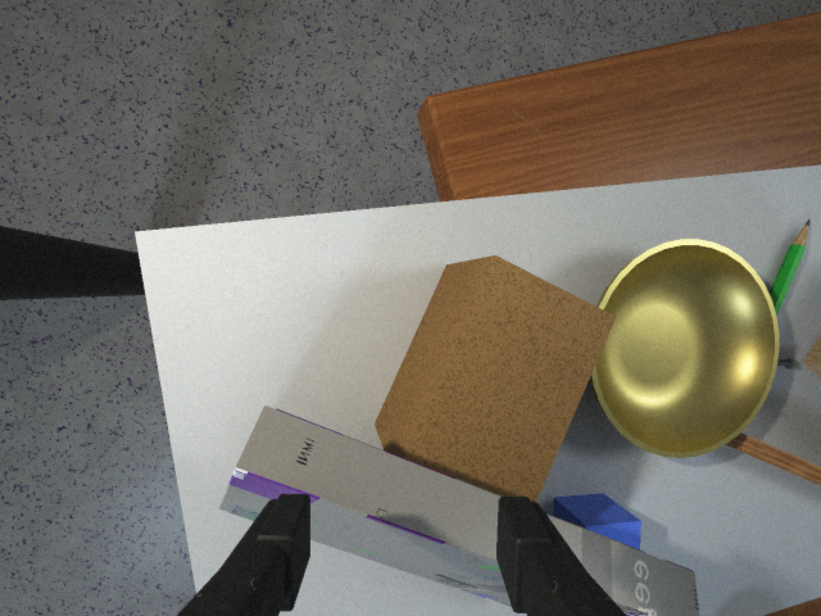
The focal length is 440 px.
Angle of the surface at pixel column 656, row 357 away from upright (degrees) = 90
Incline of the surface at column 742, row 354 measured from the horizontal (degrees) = 48
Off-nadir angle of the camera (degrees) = 11
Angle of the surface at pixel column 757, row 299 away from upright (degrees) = 21
